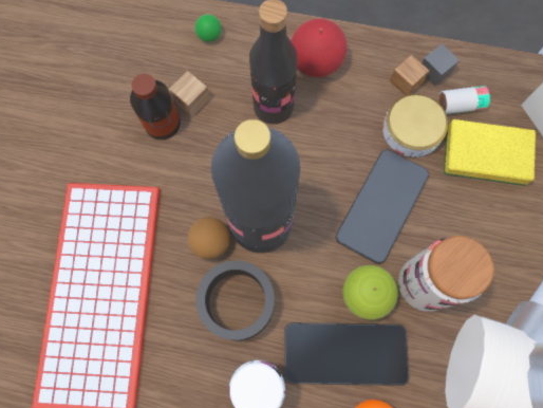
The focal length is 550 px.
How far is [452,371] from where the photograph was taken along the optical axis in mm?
579

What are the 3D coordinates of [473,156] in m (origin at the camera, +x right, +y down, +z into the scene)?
(0.277, -0.065, 0.754)

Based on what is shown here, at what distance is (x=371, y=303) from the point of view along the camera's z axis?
0.67 meters

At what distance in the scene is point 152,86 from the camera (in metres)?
0.68

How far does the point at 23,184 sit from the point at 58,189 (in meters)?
0.05

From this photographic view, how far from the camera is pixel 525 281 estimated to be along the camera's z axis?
0.74 m

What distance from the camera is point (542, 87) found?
0.74 metres

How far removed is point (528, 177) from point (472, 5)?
652 mm

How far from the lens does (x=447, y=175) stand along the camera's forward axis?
2.545 feet

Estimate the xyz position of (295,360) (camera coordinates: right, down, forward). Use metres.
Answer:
(0.030, 0.201, 0.702)

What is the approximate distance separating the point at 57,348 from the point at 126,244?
15.8 centimetres

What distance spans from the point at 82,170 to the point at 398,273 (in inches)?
18.41

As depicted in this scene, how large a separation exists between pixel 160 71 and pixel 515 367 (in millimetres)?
614

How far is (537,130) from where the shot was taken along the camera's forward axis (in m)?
0.79

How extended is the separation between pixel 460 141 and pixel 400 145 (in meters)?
0.08

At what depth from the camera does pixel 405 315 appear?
0.72 metres

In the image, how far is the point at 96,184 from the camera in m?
0.76

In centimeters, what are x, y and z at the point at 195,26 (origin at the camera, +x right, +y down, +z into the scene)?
(-11.3, -26.4, 80.9)
